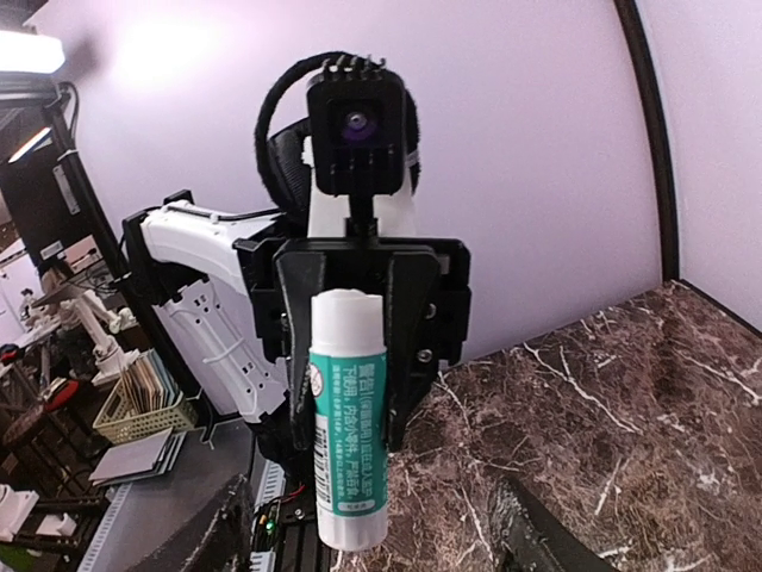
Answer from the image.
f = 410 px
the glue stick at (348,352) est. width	1.9 cm
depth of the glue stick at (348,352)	11.2 cm
